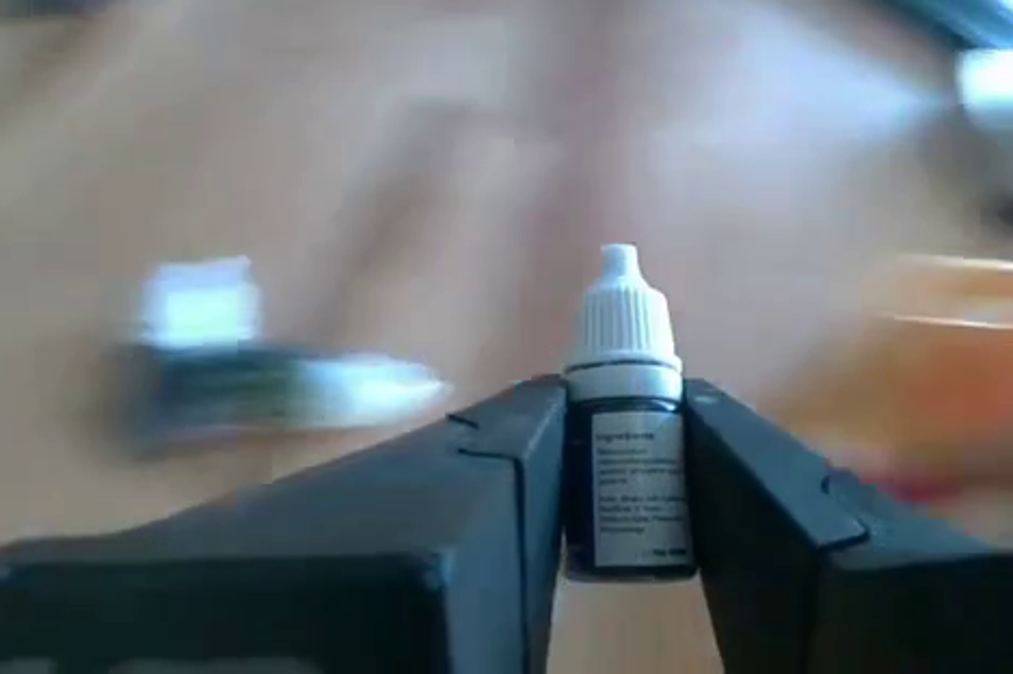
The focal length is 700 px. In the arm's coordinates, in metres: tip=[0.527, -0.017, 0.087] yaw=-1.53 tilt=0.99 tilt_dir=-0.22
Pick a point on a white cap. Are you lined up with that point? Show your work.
White cap: at (623, 318)
Spot straight below the gripper: (627, 408)
Gap right in the image ≈ -0.007 m
Gap up in the image ≈ 0.007 m
Image right, in the arm's axes = (cos(yaw), sin(yaw)) = (cos(-1.53), sin(-1.53)) = (0.041, -0.999)
Image up, in the arm's axes = (-sin(yaw), cos(yaw)) = (0.999, 0.041)
Move = gap right × image right + gap up × image up = -0.007 × (0.041, -0.999) + 0.007 × (0.999, 0.041) = (0.007, 0.007) m
Target = tip + move = (0.527, -0.017) + (0.007, 0.007) = (0.534, -0.010) m
Length of the move = √(0.007² + 0.007²) = 0.010 m
Lined up (within 0.02 m)? 0.010 < 0.02, so yes
